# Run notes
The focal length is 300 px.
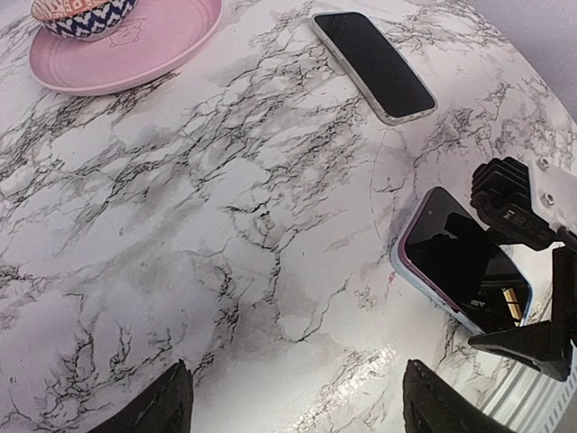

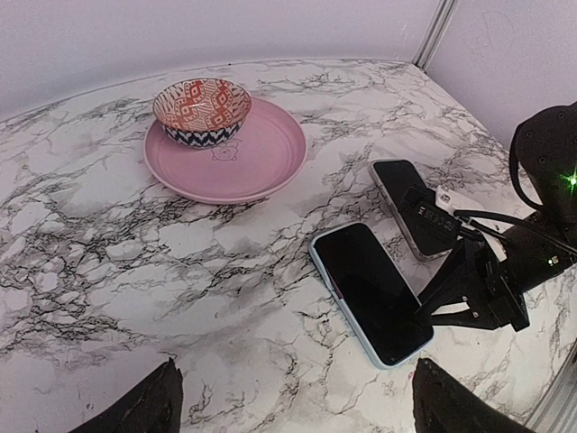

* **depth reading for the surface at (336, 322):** 272 mm.
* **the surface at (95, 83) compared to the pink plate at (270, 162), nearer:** The pink plate at (270, 162).
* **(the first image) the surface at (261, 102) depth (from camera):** 234 mm.
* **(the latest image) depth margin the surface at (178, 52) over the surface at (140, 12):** 95 mm.
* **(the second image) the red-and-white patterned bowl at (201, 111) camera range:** 377 mm.
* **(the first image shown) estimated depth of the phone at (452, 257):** 202 mm.
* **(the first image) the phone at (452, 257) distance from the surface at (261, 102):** 191 mm.
